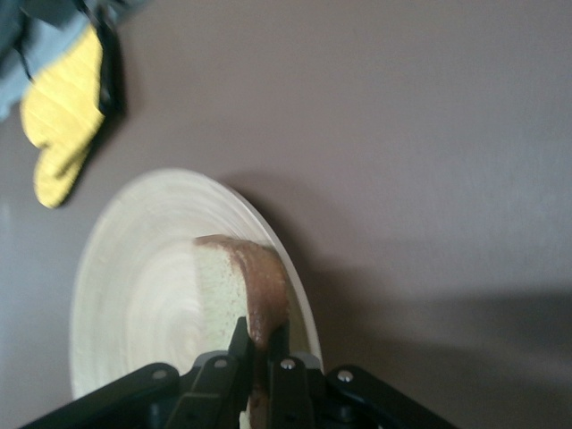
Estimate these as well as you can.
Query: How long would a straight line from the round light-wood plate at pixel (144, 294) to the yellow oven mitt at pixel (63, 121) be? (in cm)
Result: 29.4
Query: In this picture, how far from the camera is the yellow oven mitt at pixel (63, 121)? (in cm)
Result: 46.9
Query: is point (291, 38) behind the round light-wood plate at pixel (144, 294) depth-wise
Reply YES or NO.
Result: NO
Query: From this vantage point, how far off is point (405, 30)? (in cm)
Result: 22.2
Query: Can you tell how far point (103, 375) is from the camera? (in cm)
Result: 34.9
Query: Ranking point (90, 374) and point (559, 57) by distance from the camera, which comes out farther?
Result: point (90, 374)
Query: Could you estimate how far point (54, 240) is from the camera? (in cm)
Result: 51.6
